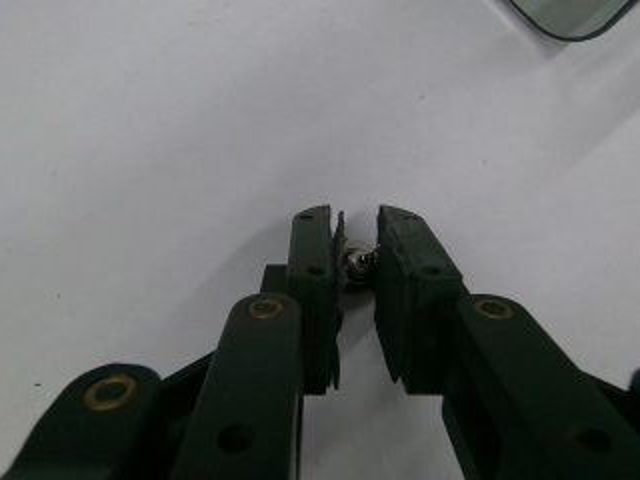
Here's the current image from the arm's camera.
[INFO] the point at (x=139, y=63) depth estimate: 12.4 centimeters
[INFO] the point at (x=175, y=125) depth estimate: 12.1 centimeters
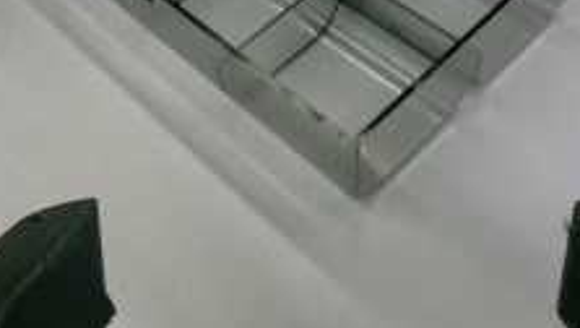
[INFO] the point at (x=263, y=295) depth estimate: 17.7 centimeters
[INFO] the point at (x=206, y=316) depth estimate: 17.6 centimeters
